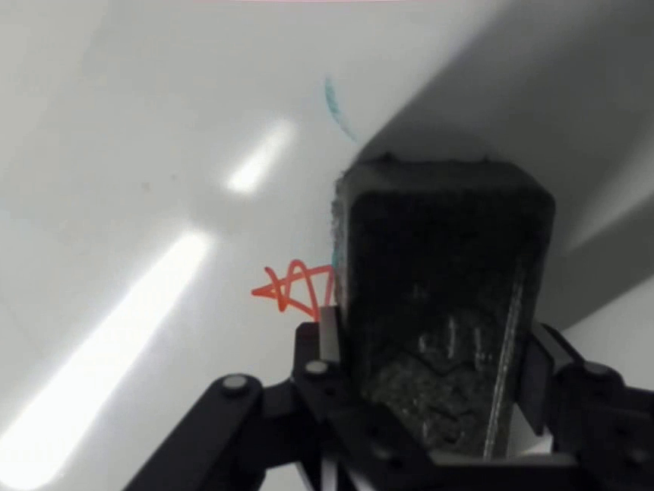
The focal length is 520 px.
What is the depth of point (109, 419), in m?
0.21
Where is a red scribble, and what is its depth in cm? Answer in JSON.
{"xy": [274, 291], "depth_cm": 17.9}
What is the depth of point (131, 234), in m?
0.17
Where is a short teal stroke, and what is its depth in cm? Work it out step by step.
Position in the image: (328, 82)
Edges: (324, 81), (348, 136)
Apparent size = √((348 - 324)² + (136 - 81)²) = 60 px
Actual size ≈ 1.7 cm
Distance from the camera = focal length · actual size / apparent size = 520 · 1.7 / 60 = 14.7 cm
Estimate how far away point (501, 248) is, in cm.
13.0
